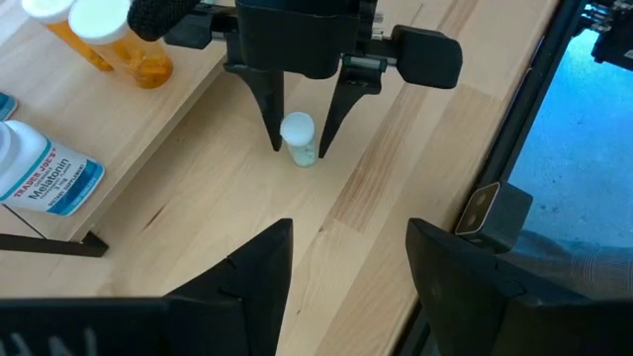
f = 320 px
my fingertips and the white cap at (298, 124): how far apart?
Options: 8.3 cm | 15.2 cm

15.2 cm

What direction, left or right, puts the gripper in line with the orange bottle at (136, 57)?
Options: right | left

left

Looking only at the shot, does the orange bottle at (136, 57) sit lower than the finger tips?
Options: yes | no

no

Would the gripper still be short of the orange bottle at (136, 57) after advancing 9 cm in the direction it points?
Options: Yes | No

Yes

